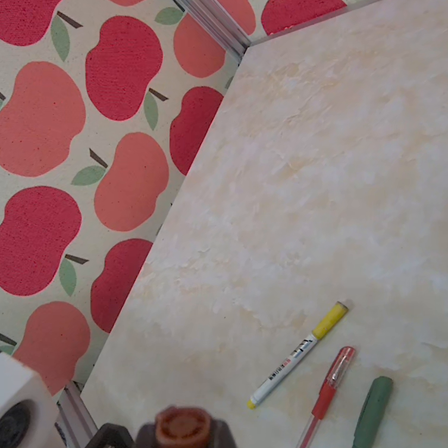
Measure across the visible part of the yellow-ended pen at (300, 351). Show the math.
Real span ≈ 14.3 cm
Opposite edges: (249, 407), (344, 304)
Span in pixels = √((344 - 249)² + (407 - 304)²) = 140 px
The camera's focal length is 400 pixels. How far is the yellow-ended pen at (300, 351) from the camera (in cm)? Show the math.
Depth = focal length · real span / span in pixels = 400 · 14.3 / 140 = 40.9 cm
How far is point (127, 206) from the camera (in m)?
0.78
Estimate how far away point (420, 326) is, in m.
0.34
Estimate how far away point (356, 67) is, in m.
0.55
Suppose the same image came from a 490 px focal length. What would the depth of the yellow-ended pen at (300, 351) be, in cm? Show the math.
Depth = focal length · real span / span in pixels = 490 · 14.3 / 140 = 50.0 cm
